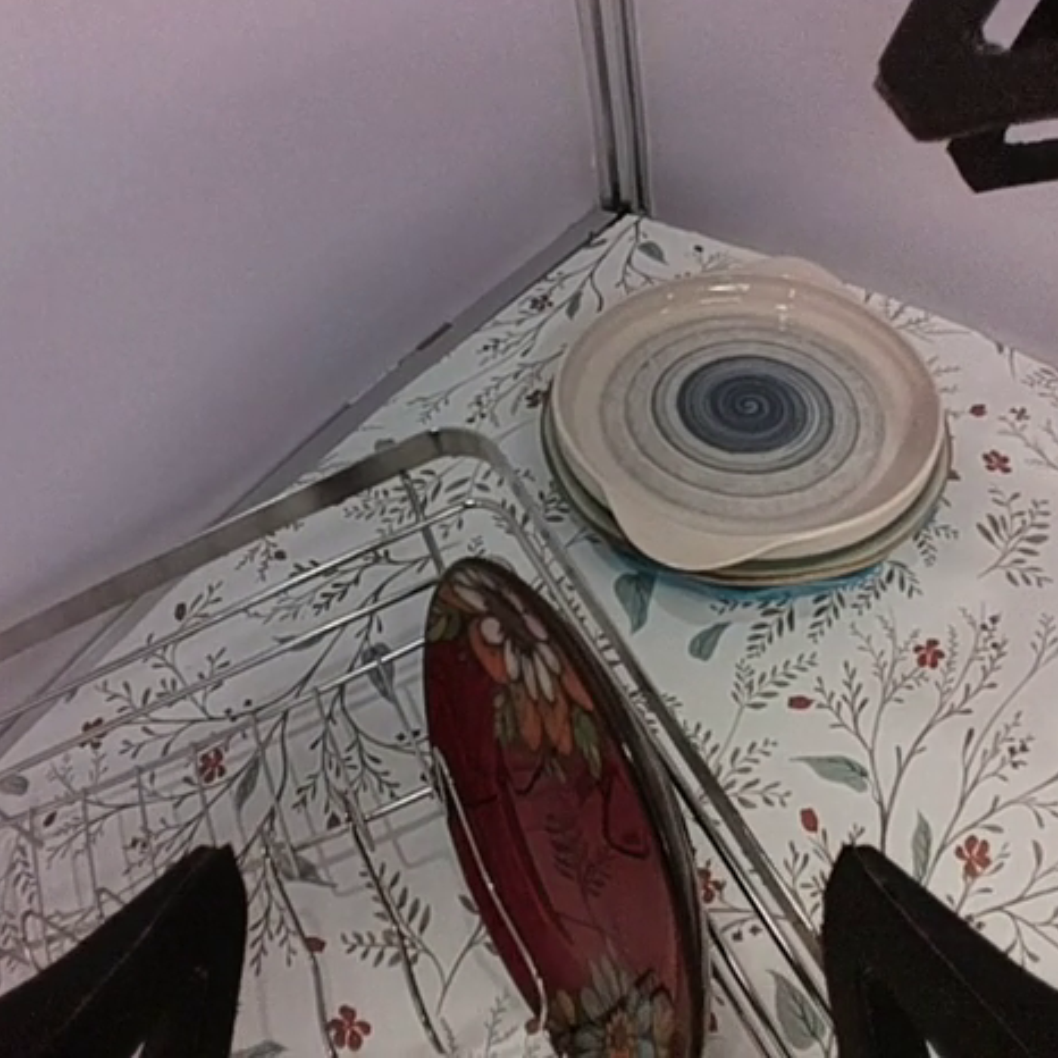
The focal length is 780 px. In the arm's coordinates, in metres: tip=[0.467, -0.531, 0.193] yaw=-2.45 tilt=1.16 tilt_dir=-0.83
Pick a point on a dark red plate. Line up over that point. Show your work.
Dark red plate: at (620, 979)
Where the gripper would land: (589, 977)
Error right in the image: about 0.008 m
Error up in the image: about -0.003 m
Image right, in the arm's axes = (cos(yaw), sin(yaw)) = (cos(-2.45), sin(-2.45)) = (-0.770, -0.638)
Image up, in the arm's axes = (-sin(yaw), cos(yaw)) = (0.638, -0.770)
Move = error right * image right + error up * image up = 0.008 * (-0.770, -0.638) + (-0.003) * (0.638, -0.770) = (-0.008, -0.003) m
New position = tip + move = (0.467, -0.531) + (-0.008, -0.003) = (0.459, -0.534) m
Distance to move = sqrt((-0.008)^2 + (-0.003)^2) = 0.009 m
Lined up before the move (within 0.02 m)? 0.009 < 0.02, so yes
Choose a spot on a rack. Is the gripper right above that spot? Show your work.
Rack: at (253, 718)
Where the gripper would land: (589, 977)
Error right in the image: about -0.152 m
Error up in the image: about 0.118 m
Image right, in the arm's axes = (cos(yaw), sin(yaw)) = (cos(-2.45), sin(-2.45)) = (-0.770, -0.638)
Image up, in the arm's axes = (-sin(yaw), cos(yaw)) = (0.638, -0.770)
Move = error right * image right + error up * image up = -0.152 * (-0.770, -0.638) + 0.118 * (0.638, -0.770) = (0.192, 0.006) m
New position = tip + move = (0.467, -0.531) + (0.192, 0.006) = (0.659, -0.525) m
Distance to move = sqrt(0.192^2 + 0.006^2) = 0.192 m
Lined up (within 0.02 m)? 0.192 >= 0.02, so no
